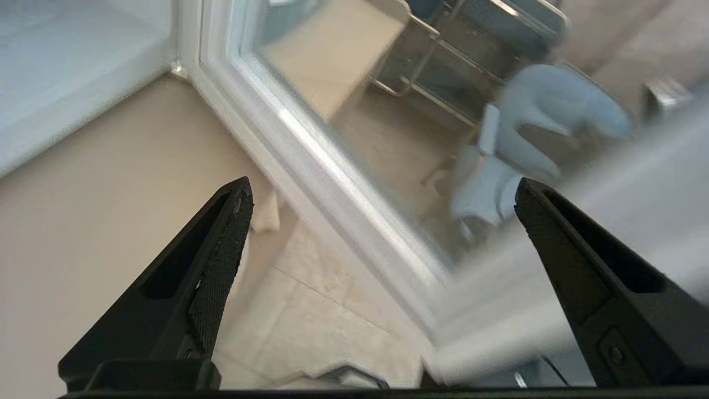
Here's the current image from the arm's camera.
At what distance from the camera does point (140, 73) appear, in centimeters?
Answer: Around 32.5 centimeters.
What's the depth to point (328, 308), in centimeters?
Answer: Around 117.8 centimeters.
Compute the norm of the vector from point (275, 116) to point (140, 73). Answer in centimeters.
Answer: 12.7 centimeters or so.
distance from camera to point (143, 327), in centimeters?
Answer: Estimated at 7.1 centimeters.
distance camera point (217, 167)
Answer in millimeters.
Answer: 352 millimeters from the camera.
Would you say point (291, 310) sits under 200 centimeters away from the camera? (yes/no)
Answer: yes
